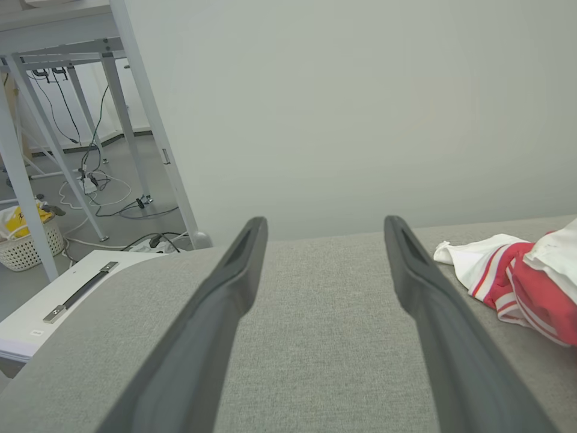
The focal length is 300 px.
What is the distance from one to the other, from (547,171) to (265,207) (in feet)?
1.989

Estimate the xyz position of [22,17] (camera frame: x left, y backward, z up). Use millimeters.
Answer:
(533, -582, 398)

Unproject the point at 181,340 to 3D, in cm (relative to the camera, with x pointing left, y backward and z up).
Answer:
(2.3, -6.5, -2.6)

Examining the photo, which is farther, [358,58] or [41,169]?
[41,169]

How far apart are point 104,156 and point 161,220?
153.9 cm

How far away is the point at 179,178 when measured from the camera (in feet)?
2.198

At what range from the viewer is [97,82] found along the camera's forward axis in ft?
8.221

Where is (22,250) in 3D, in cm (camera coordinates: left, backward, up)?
(98.8, -113.8, -12.6)

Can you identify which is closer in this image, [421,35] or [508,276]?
[508,276]

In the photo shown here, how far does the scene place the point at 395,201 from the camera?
24.80 inches

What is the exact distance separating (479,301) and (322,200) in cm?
40.8

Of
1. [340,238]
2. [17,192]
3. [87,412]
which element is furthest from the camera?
[17,192]

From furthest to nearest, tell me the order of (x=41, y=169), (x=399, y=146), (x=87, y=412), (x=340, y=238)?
(x=41, y=169) > (x=399, y=146) > (x=340, y=238) > (x=87, y=412)

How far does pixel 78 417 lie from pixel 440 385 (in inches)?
12.67

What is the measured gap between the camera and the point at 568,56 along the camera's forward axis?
0.443 m

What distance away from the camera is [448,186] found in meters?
0.596

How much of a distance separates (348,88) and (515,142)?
0.348 meters

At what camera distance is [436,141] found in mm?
551

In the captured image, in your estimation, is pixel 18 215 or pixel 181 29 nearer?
pixel 181 29

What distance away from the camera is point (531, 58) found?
0.454 m

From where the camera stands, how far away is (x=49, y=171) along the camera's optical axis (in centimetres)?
229.5

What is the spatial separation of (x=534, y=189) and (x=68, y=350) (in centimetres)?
82.7

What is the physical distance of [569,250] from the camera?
21.7cm
